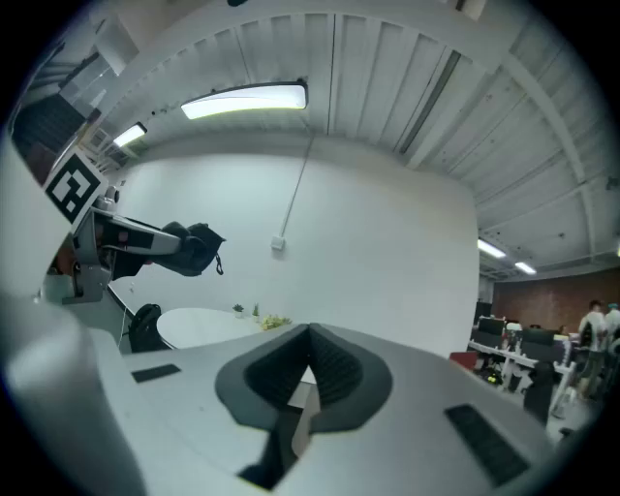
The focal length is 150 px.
> What depth would a depth sensor at the camera report for point [201, 157]? Measure in centimeters. Leave out the unit.
132.7
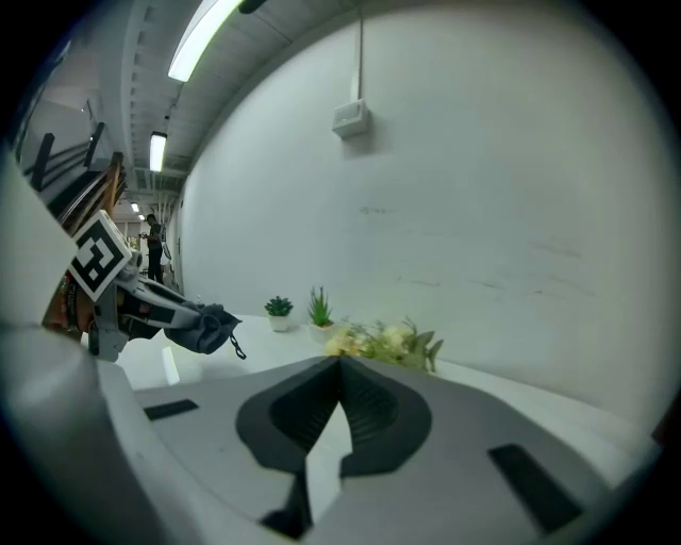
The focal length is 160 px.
> What depth would a depth sensor at the camera report for point [327, 128]? Measure in centimeters. Leave out the unit.
39.1
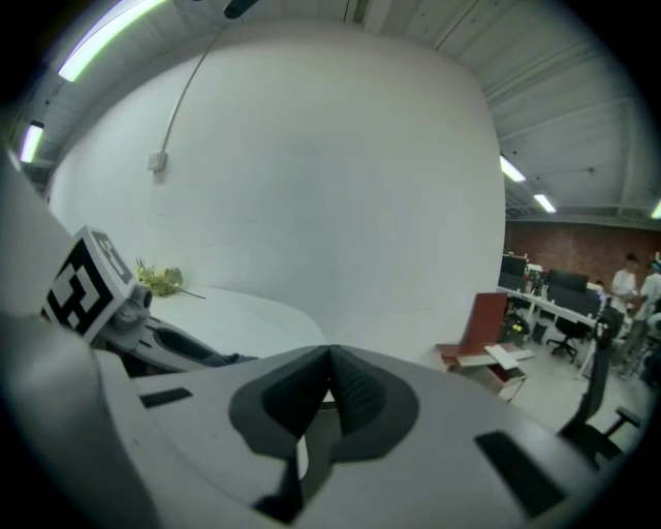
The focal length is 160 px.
> What depth would a depth sensor at the camera report for point [286, 241]? Measure in centimeters. Leave out the unit.
55.6
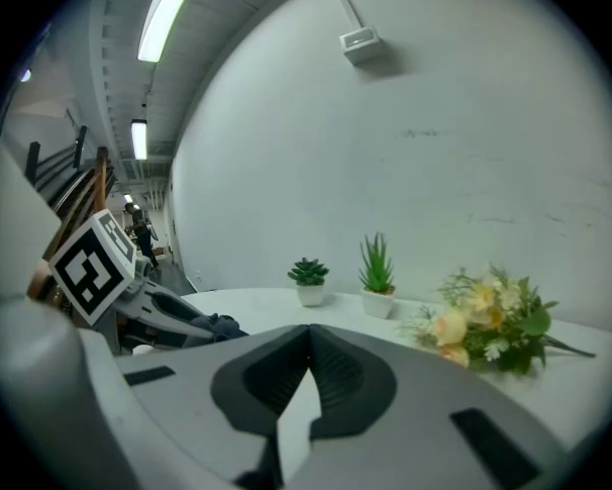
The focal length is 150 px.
> What depth would a depth sensor at the camera report for point [311, 112]? Measure in centimeters. Leave out the unit.
32.0
